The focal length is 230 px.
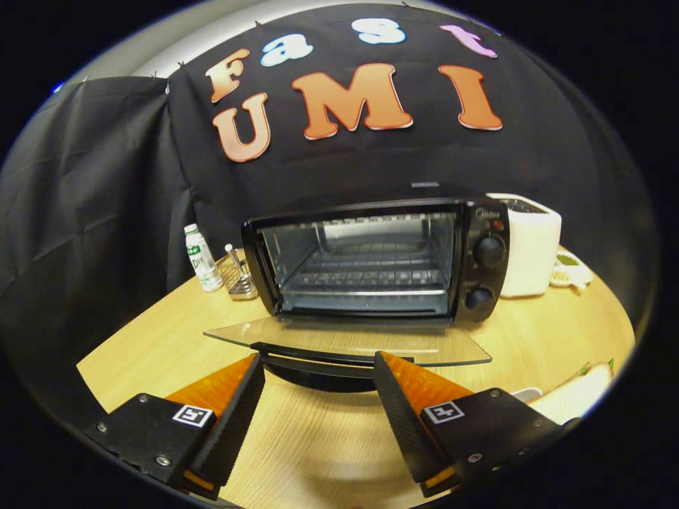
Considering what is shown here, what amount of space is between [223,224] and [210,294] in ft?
1.660

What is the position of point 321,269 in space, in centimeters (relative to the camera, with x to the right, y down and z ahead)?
(-3.2, 3.1, 40.7)

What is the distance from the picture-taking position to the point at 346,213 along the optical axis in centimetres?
24.2

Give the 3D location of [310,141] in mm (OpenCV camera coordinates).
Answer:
(-80, -409, 642)

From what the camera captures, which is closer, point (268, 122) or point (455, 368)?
point (455, 368)

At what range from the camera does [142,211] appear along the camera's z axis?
0.677 m

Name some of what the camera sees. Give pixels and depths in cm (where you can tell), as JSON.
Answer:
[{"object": "sandwich", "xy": [578, 397]}, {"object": "toaster oven", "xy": [376, 256], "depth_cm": 41.7}]

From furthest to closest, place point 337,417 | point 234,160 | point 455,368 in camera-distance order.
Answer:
1. point 234,160
2. point 455,368
3. point 337,417

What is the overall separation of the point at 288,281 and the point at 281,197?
19.71 inches

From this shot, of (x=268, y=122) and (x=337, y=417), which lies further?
(x=268, y=122)

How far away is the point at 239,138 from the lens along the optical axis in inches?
27.08

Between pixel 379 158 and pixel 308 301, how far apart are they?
51.5 cm

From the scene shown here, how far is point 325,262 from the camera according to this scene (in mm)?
427

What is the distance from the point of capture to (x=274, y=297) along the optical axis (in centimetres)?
32.9

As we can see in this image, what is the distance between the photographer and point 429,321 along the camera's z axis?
278 mm

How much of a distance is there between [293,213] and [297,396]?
9.85 inches

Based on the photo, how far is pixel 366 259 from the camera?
412mm

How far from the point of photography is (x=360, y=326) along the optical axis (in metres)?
0.315
